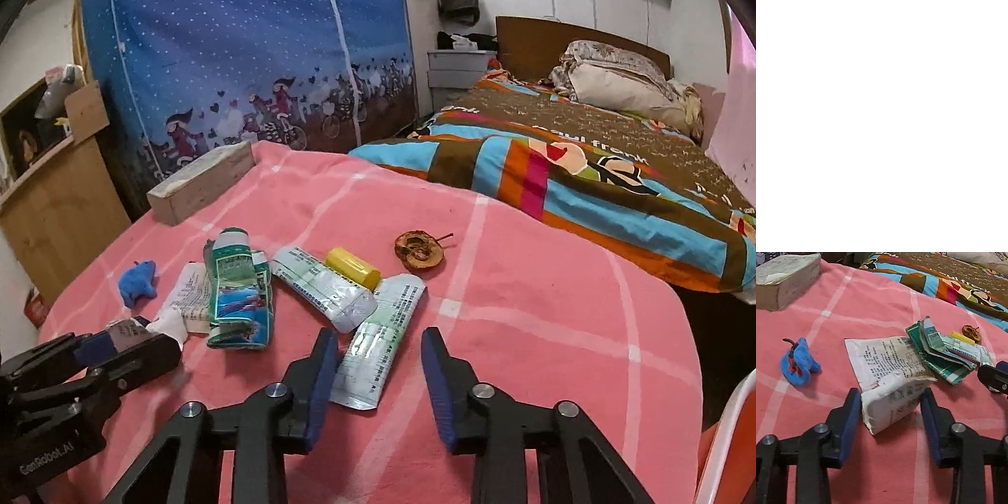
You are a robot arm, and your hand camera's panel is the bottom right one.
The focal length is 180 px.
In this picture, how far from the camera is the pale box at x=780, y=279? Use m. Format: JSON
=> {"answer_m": 0.161}
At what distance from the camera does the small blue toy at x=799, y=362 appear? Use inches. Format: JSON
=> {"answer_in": 4.3}
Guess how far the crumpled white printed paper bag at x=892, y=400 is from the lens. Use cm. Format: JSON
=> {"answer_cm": 10.4}
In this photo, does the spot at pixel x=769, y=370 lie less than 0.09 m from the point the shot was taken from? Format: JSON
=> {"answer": false}
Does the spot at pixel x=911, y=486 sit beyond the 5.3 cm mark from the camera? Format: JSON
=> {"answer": true}
